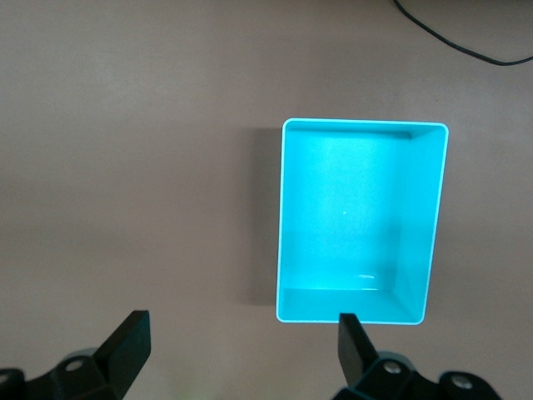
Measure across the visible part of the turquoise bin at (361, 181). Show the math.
Physical size ~ 25.2 cm
Edges: (280, 219), (435, 225)
Size in pixels = sqrt((435 - 280)**2 + (225 - 219)**2) = 155 px
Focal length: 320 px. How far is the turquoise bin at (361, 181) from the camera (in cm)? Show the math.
Depth = focal length * physical size / size in pixels = 320 * 25.2 / 155 = 52.0 cm
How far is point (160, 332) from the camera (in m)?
0.623
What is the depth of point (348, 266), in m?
0.600
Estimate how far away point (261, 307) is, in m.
0.615
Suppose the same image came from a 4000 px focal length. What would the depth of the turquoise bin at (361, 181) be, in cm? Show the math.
Depth = focal length * physical size / size in pixels = 4000 * 25.2 / 155 = 650.3 cm
